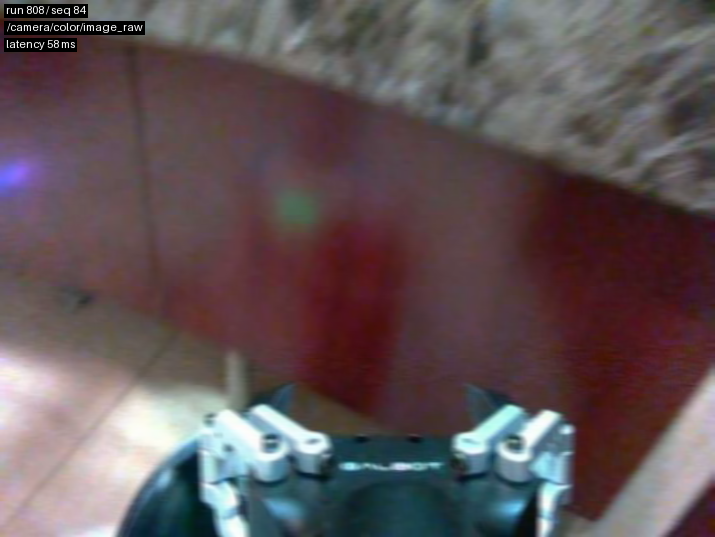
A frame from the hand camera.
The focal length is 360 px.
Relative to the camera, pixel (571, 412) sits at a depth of 45 cm.
